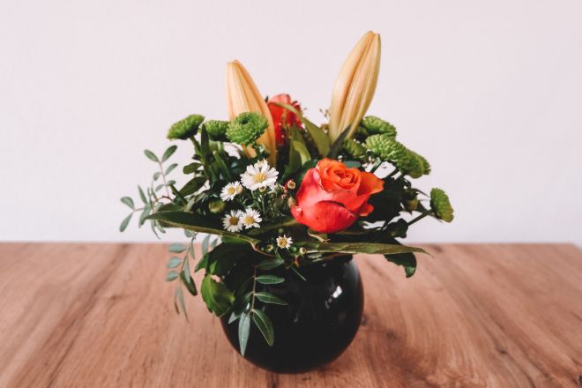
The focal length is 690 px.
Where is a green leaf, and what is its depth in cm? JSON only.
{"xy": [361, 248], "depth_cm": 54.5}
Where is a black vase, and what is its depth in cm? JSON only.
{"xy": [307, 318], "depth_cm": 60.7}
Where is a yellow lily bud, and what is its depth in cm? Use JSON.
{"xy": [354, 86], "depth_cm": 61.8}
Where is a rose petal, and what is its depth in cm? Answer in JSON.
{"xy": [324, 217], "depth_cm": 52.4}
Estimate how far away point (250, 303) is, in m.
0.597
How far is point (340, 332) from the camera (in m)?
0.629
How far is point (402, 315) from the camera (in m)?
0.773
